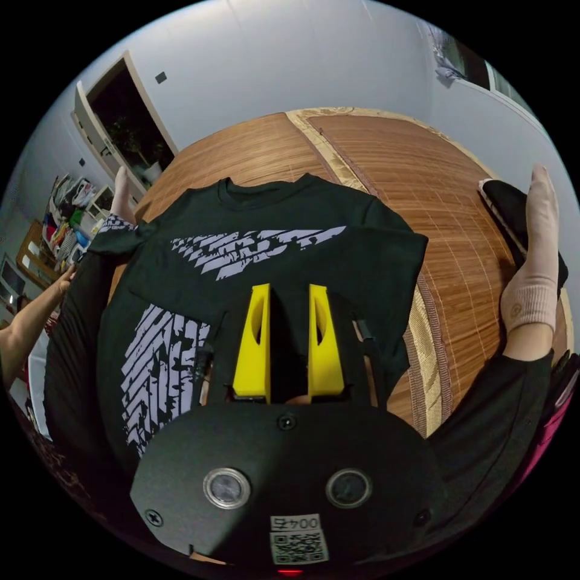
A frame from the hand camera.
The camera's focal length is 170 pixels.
Input: How far is pixel (210, 289) from where the picture was taken? Use a full sentence.
Output: In this image, the depth of pixel (210, 289) is roughly 23.6 centimeters.
Input: distance camera pixel (226, 231)
Use a full sentence.
Output: In this image, the depth of pixel (226, 231) is roughly 28.2 centimeters.
Input: Compute the depth of pixel (331, 243) in camera coordinates. Use a full sentence.
Output: Pixel (331, 243) sits 22.0 centimeters from the camera.
Input: I'd like the distance from the camera to pixel (203, 296). Use a full sentence.
Output: Pixel (203, 296) sits 23.3 centimeters from the camera.
Input: Depth reading at pixel (231, 222)? Use a full sentence.
Output: Pixel (231, 222) appears at a camera distance of 29.0 centimeters.
Input: Tell me how far into the scene pixel (148, 319) sits, measured from the camera. Use a full sentence.
Output: Pixel (148, 319) lies at roughly 24.4 centimeters from the camera.
Input: is the camera less than 11 centimeters away from pixel (317, 251)
(Y/N)
Output: N
